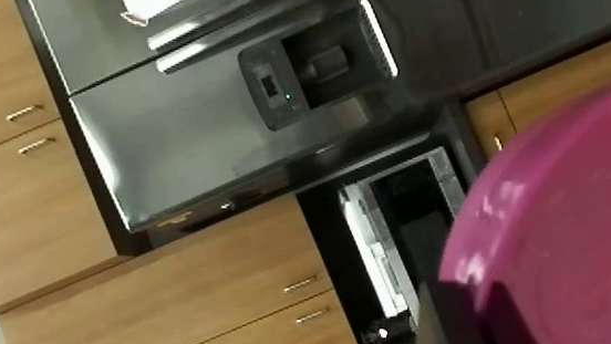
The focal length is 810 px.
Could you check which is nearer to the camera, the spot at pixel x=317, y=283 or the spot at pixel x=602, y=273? The spot at pixel x=602, y=273.
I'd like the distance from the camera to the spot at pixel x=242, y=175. 2.23 m.
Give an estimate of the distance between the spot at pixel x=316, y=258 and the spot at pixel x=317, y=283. 0.08 m.
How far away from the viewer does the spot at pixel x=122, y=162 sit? 2.26 m.
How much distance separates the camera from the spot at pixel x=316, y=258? 2.50 m.
